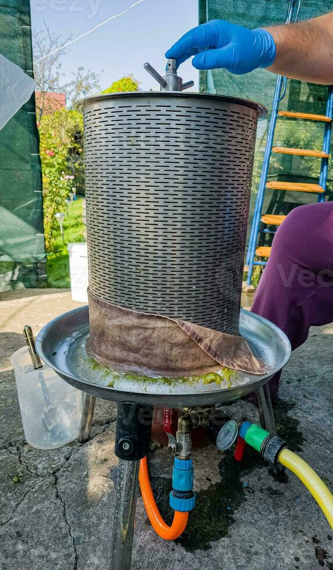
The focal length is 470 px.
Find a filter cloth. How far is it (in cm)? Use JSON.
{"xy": [163, 345], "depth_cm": 75.1}
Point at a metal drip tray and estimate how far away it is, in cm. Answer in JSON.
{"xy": [154, 391], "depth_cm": 72.4}
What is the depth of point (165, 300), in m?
0.75
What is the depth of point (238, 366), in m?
0.78
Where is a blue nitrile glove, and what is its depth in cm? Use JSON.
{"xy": [225, 47], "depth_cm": 80.6}
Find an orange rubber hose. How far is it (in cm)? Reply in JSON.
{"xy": [154, 509], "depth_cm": 87.3}
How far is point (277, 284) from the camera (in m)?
1.14
